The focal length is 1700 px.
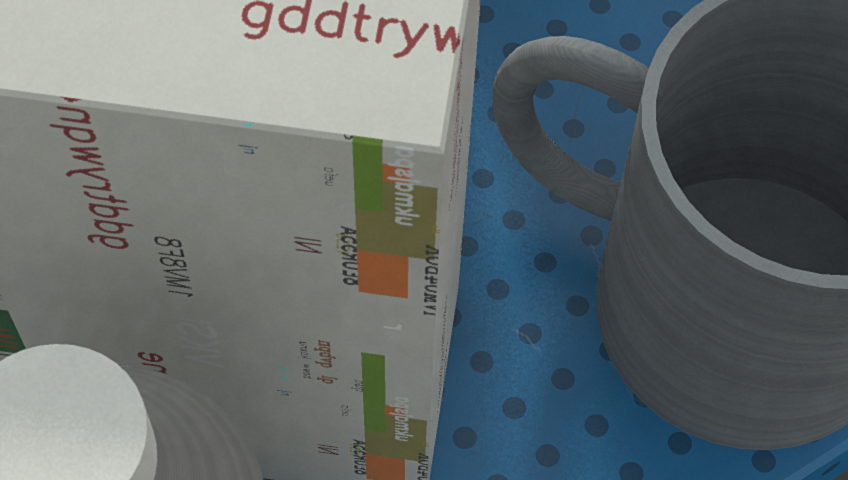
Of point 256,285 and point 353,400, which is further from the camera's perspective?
point 353,400

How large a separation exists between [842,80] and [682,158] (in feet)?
0.157

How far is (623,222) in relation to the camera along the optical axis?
38.8 cm

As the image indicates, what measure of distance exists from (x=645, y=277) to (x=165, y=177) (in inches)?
5.35

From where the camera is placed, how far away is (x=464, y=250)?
1.462ft

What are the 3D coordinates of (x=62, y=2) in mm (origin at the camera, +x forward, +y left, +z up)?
(276, 59, 39)

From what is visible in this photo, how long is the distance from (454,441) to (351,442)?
44 millimetres

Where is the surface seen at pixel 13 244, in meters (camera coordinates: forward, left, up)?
(0.317, 0.076, -0.001)

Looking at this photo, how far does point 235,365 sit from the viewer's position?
1.161 feet

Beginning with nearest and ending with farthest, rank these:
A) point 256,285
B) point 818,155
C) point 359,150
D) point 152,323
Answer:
point 359,150 → point 256,285 → point 152,323 → point 818,155

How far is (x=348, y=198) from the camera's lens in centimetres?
28.3

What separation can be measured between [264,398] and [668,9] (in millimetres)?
183

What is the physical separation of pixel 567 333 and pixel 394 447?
0.234 ft

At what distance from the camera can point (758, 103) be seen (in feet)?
1.375

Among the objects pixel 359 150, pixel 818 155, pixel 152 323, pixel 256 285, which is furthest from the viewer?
pixel 818 155

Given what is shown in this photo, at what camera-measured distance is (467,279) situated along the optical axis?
44.2 cm

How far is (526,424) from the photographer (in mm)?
423

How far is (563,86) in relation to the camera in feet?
1.540

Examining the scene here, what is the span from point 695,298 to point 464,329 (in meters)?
0.084

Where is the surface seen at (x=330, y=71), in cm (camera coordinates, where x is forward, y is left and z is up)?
(27.1, 1.5, 2.7)

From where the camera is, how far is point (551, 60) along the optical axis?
1.256 feet
